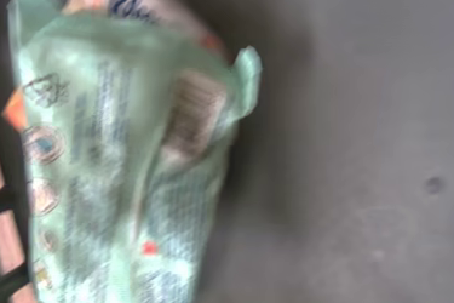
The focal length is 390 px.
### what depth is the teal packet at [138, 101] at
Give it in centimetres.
12

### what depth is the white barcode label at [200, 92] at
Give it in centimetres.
12

